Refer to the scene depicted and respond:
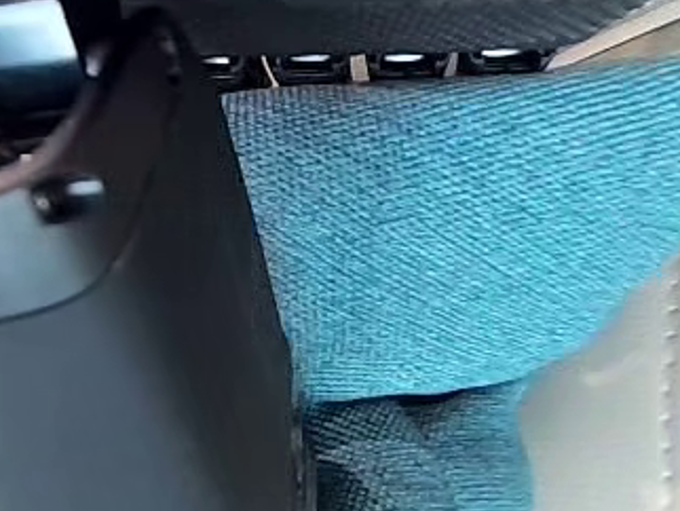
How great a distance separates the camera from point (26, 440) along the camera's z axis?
0.181 ft

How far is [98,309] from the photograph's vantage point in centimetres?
4.9

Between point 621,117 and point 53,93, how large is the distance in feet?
0.232

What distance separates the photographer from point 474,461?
0.348ft

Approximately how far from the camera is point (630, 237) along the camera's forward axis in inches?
3.67

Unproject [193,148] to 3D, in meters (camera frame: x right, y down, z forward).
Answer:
(-0.014, -0.010, 0.059)

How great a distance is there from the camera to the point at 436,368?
0.330 ft

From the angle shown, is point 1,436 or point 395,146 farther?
point 395,146

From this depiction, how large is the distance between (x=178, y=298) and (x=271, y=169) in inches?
1.39

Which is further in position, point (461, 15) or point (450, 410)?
point (450, 410)

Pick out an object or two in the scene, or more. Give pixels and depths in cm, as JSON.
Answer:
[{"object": "cushion", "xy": [488, 229], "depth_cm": 8.9}]

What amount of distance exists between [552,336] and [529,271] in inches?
0.57

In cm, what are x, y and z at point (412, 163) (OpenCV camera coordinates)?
(1.0, -1.3, 8.6)

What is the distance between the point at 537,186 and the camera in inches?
3.40

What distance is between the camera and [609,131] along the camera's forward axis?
0.279 ft

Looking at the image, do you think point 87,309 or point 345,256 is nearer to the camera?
point 87,309

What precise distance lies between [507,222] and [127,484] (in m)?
0.058

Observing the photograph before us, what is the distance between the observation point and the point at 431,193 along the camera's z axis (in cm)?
8.7
